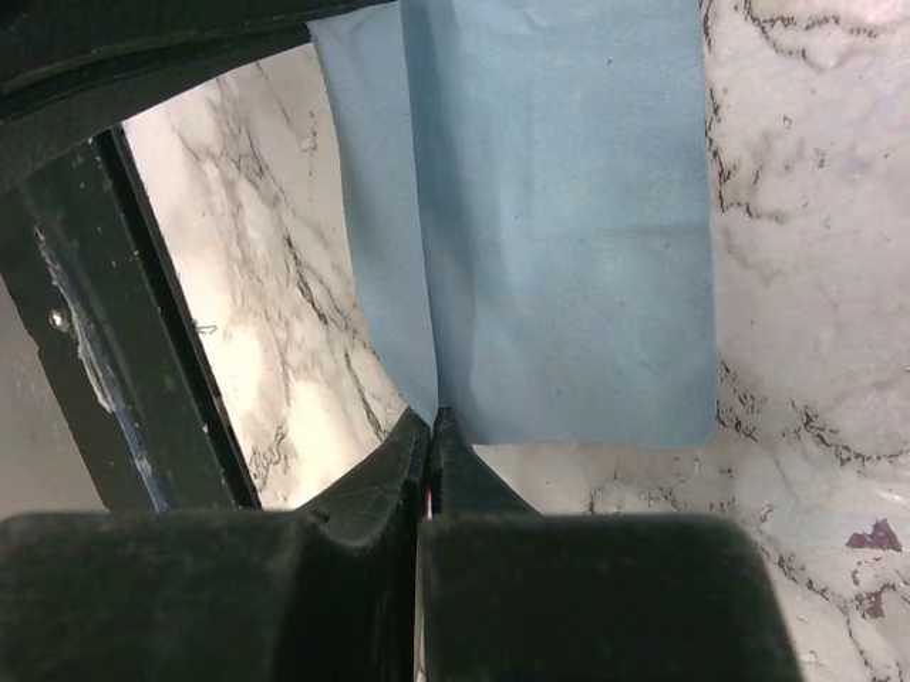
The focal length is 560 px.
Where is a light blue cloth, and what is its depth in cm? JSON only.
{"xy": [522, 135], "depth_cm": 12.6}
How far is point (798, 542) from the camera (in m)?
0.124
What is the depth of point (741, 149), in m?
0.106
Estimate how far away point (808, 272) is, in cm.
10.7
